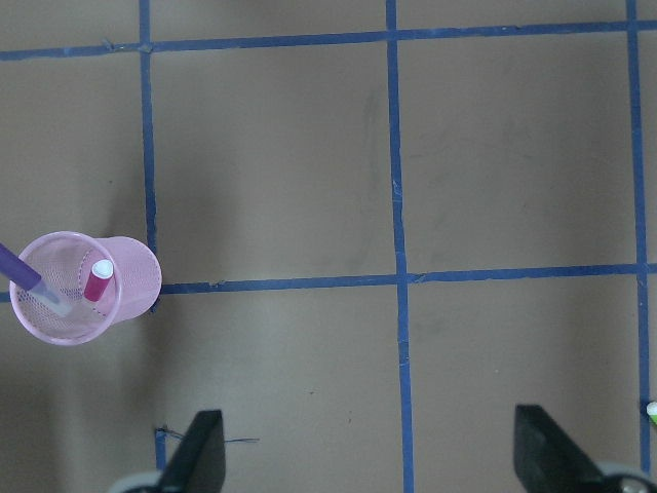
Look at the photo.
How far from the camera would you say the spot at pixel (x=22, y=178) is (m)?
approx. 0.473m

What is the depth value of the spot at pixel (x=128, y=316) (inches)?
approx. 16.6in

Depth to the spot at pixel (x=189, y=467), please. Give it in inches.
approx. 4.5in

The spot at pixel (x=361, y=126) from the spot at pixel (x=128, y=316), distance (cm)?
approx. 28.0cm

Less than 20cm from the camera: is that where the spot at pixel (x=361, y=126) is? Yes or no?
no

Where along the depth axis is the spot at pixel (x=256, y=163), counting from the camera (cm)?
approx. 47.2cm

